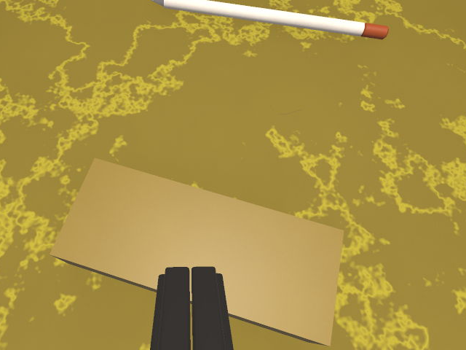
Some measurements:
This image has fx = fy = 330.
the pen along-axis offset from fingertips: 14 centimeters
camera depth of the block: 12 centimeters
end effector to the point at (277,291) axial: 2 centimeters
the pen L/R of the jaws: Right
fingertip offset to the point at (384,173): 9 centimeters to the right; 0 centimeters up; 7 centimeters forward
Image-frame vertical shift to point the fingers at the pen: Up
